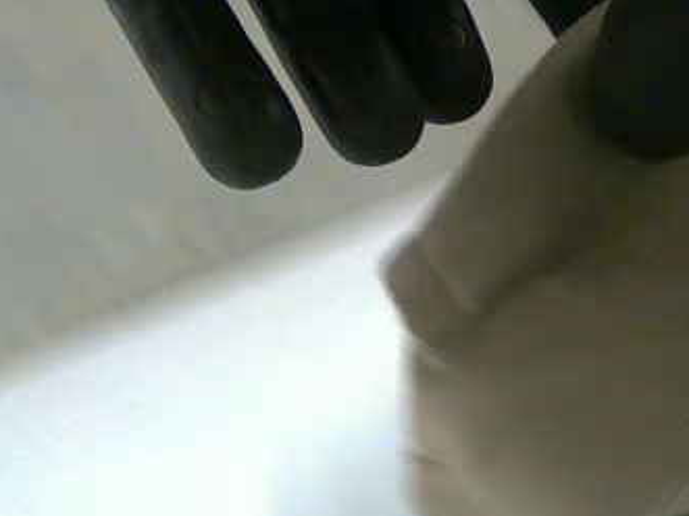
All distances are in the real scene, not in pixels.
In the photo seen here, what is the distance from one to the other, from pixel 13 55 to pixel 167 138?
10.9cm

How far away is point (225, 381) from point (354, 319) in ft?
0.272

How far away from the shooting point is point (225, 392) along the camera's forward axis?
0.491 metres

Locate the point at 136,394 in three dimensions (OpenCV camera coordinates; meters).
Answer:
(-0.123, 0.081, 0.527)

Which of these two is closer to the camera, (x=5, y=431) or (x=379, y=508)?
(x=379, y=508)

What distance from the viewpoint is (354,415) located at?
0.429 metres

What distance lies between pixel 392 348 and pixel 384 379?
0.088ft

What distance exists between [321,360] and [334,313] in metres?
0.050

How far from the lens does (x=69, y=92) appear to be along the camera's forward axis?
1.860 feet

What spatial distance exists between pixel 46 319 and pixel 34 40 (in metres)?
0.193

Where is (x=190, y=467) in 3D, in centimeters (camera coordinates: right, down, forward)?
(-7.5, 10.4, 44.0)

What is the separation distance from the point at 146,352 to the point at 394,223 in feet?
0.626

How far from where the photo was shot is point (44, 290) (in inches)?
23.82

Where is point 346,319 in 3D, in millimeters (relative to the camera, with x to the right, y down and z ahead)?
(3, 37, 514)

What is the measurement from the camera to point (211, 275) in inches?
24.17

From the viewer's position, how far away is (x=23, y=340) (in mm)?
614

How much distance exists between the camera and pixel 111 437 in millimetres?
495

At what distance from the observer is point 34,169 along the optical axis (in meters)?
0.580

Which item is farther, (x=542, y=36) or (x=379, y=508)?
(x=542, y=36)

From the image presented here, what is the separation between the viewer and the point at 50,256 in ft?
1.964
